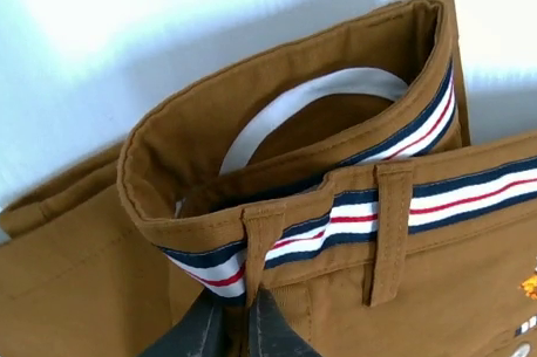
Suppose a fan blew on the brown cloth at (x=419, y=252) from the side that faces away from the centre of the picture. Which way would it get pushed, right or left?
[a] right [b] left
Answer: [b] left
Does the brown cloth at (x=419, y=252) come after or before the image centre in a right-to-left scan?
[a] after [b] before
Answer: [b] before
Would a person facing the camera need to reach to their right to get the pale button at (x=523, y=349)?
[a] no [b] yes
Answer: [a] no
